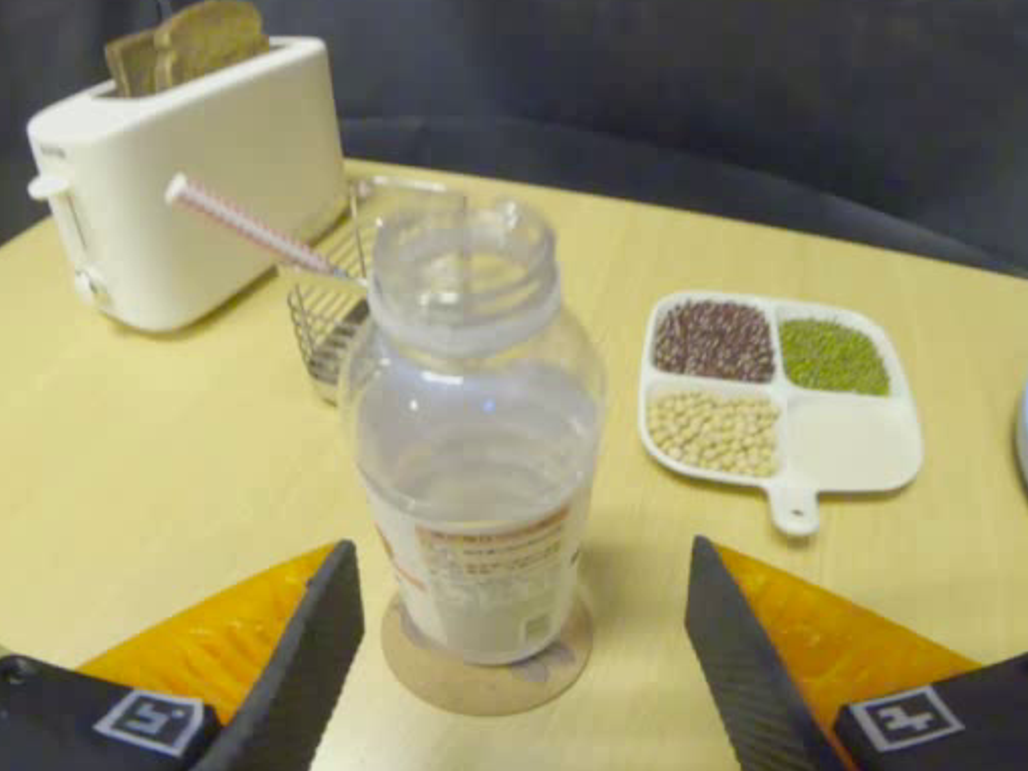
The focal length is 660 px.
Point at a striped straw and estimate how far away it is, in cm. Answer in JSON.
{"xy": [181, 193], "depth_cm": 24.5}
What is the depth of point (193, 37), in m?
0.381
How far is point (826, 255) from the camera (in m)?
0.471
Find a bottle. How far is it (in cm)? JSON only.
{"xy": [470, 391], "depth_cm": 12.7}
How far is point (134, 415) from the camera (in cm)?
34.1
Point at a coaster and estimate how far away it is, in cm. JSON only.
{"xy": [470, 689], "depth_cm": 21.4}
